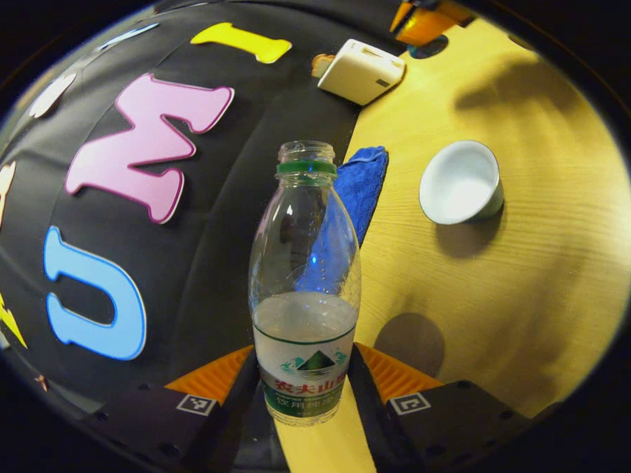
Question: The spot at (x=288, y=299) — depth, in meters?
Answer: 0.094 meters.

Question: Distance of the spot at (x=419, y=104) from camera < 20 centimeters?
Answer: Nope.

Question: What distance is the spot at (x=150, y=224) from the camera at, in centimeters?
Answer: 35.5 centimeters.

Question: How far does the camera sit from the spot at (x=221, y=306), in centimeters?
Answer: 44.0 centimeters.

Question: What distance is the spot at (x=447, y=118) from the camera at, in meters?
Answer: 0.255 meters.

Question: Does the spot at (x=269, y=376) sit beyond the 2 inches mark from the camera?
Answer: Yep.

